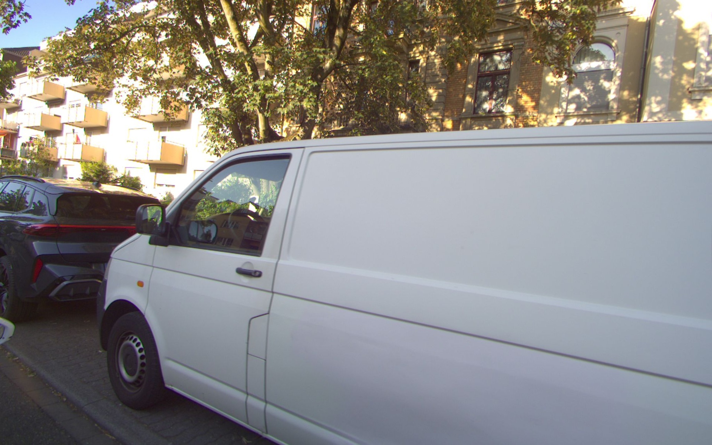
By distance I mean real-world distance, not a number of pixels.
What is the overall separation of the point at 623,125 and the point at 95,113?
34.5 m

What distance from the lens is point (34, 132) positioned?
36.2 metres

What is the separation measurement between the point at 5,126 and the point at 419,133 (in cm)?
5216

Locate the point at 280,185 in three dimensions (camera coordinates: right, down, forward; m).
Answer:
(-0.42, -0.25, 2.00)

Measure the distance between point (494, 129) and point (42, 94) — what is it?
42.3m

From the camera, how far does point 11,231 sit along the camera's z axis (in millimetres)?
3860

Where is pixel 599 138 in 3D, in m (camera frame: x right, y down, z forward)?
(0.83, -0.31, 1.26)

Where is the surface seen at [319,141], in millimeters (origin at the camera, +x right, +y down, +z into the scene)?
(-213, -486, 2023)

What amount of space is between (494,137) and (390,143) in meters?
0.46

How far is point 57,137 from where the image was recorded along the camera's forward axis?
33.2 meters

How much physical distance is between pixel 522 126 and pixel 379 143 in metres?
0.61

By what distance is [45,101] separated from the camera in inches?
1345

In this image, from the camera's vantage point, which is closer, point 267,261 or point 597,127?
point 597,127

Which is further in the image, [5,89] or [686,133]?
[5,89]

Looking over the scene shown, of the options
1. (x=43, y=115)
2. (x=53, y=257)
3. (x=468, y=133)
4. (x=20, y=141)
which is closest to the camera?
(x=468, y=133)

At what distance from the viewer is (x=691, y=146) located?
119 centimetres

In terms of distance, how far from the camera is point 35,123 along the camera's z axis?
31799 mm

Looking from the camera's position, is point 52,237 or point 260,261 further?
point 52,237

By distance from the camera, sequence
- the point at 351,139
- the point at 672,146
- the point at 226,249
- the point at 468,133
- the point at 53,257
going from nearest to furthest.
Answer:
the point at 672,146
the point at 468,133
the point at 351,139
the point at 226,249
the point at 53,257

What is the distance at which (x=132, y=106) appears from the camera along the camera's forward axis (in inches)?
446

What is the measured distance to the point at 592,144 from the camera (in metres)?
1.30

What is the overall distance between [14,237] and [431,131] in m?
4.40

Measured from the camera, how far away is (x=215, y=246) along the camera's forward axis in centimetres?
252
